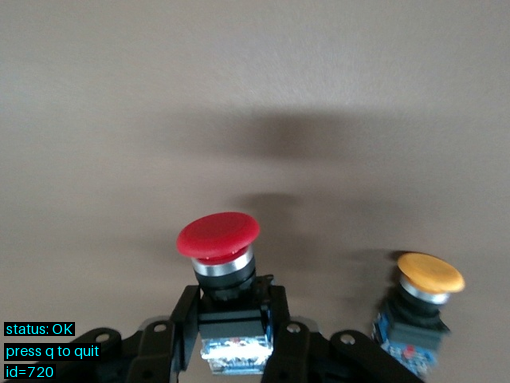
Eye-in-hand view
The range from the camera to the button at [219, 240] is 5.4 inches.
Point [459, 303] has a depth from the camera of 8.9 inches.
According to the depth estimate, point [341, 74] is 7.8 inches from the camera.
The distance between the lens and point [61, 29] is 8.5 inches.
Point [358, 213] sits 8.6 inches from the camera.
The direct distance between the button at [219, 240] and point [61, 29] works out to 7.8 inches.
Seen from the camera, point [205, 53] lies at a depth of 8.1 inches.
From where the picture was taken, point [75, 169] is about 9.5 inches away.
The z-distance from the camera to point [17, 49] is 8.8 inches.
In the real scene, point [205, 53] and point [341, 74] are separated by 3.6 inches, point to point.
